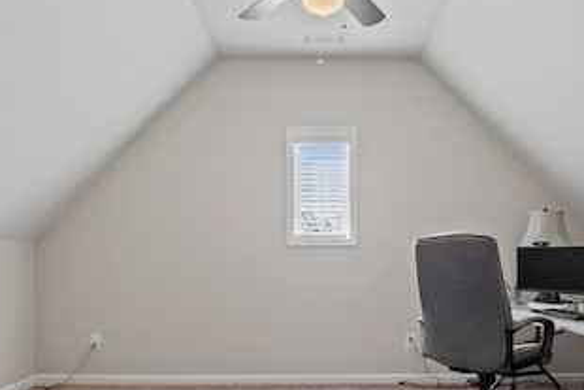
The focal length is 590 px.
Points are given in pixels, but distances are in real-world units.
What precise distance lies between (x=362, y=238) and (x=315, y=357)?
1.04 m

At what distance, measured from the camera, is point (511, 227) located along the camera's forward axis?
4670 mm

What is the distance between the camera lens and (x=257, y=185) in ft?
15.8

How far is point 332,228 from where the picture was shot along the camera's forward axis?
4.78m

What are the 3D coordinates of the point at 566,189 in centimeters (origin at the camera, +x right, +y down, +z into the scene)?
(210, -4, 437)

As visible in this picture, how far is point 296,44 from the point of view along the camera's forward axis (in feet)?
15.0

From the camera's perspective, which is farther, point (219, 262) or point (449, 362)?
point (219, 262)

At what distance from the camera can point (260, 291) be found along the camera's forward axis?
470cm

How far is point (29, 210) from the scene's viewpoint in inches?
168

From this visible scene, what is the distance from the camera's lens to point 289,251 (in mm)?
4738

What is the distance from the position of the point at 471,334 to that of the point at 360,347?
184 centimetres

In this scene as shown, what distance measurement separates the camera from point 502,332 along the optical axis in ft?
9.16

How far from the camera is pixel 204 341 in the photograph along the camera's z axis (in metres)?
4.66

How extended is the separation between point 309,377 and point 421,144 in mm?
2101

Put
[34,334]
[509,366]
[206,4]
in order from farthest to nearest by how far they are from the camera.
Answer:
[34,334]
[206,4]
[509,366]

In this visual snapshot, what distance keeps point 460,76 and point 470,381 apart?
236 centimetres

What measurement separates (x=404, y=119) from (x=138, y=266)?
2454 millimetres

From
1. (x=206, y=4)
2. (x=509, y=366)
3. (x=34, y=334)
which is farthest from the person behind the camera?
(x=34, y=334)

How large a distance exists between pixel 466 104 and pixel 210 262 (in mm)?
2432

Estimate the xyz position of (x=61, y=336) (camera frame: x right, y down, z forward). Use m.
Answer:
(-1.84, 1.15, 4.71)

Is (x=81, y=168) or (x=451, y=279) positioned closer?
(x=451, y=279)

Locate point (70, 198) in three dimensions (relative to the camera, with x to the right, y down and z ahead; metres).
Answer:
(-1.72, 0.06, 4.75)

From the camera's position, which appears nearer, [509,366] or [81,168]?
[509,366]
